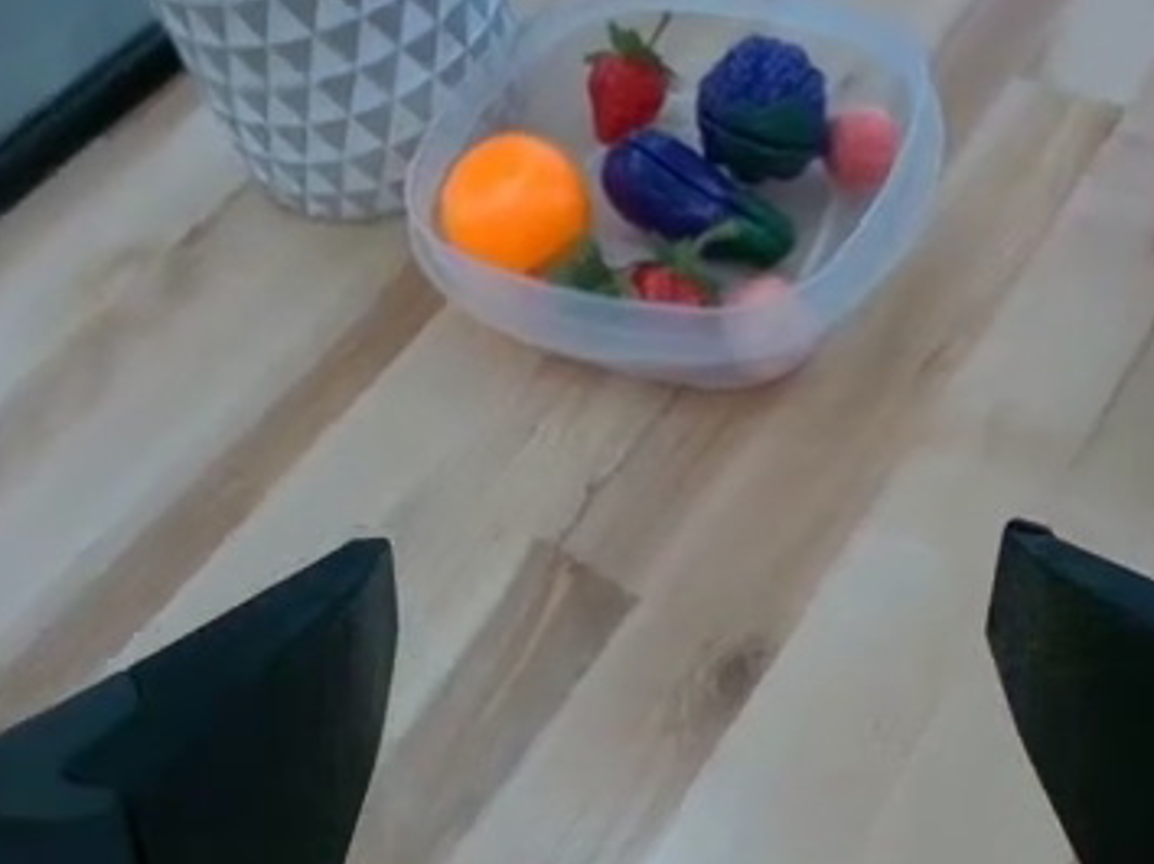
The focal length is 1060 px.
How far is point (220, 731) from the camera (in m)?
0.068
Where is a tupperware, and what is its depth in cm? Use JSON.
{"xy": [731, 347], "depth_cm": 31.6}
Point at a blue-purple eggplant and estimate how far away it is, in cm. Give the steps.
Pixel: (676, 193)
Opposite edges: (614, 151), (772, 266)
Size in the image = sqrt((772 - 614)**2 + (266 - 151)**2) = 195 px
Physical size ~ 7.2 cm
Depth = focal length * physical size / size in the image = 1060 * 7.2 / 195 = 39.1 cm
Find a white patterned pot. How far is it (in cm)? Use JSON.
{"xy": [334, 11], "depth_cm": 36.0}
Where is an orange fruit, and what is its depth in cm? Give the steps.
Pixel: (516, 203)
Opposite edges: (441, 203), (588, 203)
Size in the image = 588 - 441 = 147 px
Physical size ~ 5.0 cm
Depth = focal length * physical size / size in the image = 1060 * 5.0 / 147 = 36.1 cm
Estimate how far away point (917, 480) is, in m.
0.325
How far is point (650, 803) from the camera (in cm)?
28.4
